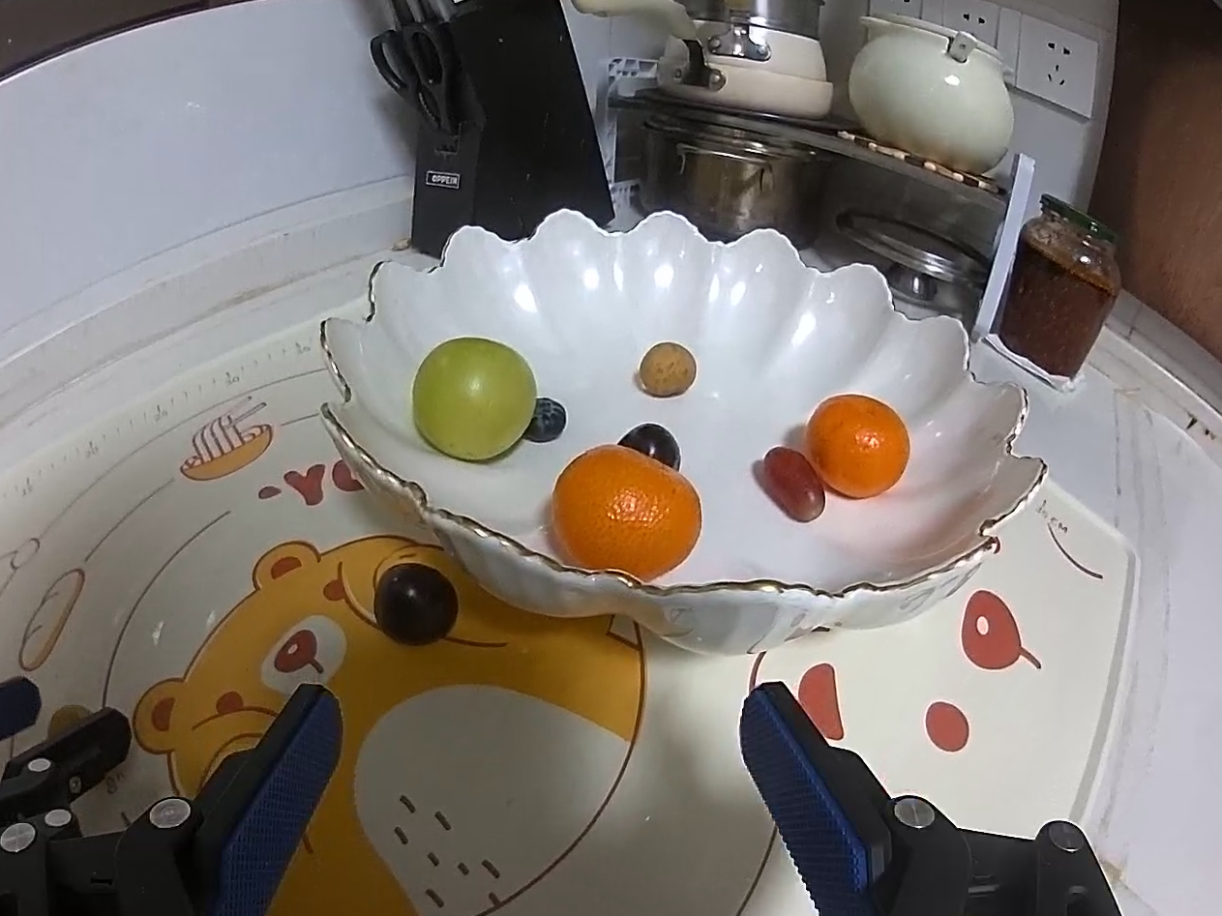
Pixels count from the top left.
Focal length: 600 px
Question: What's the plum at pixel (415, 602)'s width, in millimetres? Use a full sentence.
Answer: Measured across, the plum at pixel (415, 602) comes to 27 millimeters.

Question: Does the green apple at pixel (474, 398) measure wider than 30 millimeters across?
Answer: Yes

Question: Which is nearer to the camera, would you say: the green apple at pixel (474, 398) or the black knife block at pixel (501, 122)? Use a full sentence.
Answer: Looking at the green apple at pixel (474, 398) and the black knife block at pixel (501, 122), what sits nearer the lens is the green apple.

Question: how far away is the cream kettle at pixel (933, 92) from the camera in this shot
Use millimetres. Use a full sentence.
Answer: Seen from the camera, the cream kettle at pixel (933, 92) lies at a depth of 305 millimeters.

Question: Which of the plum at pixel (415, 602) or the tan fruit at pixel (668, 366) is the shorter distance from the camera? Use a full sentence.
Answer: Between the plum at pixel (415, 602) and the tan fruit at pixel (668, 366), the lens is nearest to the plum.

